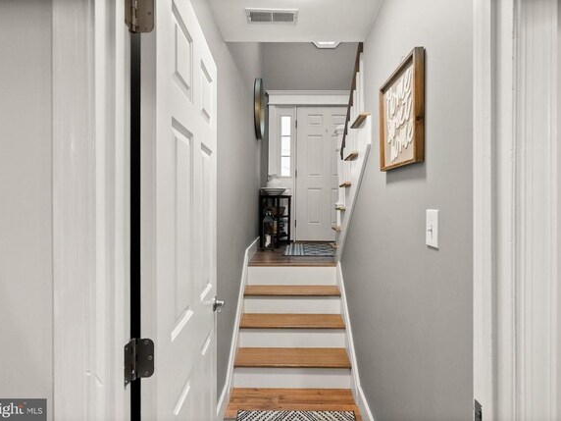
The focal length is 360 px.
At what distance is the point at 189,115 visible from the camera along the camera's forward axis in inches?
47.0

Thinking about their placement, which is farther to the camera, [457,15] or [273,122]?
[273,122]

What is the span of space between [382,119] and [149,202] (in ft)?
3.91

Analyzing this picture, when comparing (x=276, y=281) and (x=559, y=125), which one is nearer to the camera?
(x=559, y=125)

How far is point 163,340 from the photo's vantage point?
0.92 m

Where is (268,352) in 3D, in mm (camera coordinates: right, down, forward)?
(-86, 1019, 2614)

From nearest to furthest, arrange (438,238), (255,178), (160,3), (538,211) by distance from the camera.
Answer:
(538,211), (160,3), (438,238), (255,178)

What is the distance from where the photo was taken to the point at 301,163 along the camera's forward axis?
532 centimetres

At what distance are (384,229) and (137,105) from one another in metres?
1.26

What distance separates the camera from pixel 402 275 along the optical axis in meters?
1.46

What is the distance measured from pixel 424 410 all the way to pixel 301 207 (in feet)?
13.7

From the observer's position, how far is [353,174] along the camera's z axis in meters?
2.51

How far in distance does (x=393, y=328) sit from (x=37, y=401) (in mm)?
1311

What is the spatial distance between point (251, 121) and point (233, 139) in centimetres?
126

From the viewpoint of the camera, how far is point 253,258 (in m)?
3.61

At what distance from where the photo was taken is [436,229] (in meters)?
1.10

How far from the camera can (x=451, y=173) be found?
1.00m

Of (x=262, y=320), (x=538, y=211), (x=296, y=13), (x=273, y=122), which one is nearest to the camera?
(x=538, y=211)

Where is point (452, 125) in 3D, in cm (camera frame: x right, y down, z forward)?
(48, -24, 100)

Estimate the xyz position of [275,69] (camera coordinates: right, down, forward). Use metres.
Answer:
(-0.07, -2.04, 5.28)

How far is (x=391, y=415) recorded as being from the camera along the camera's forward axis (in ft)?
5.28

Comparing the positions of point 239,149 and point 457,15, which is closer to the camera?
point 457,15

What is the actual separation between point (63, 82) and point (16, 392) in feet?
1.89
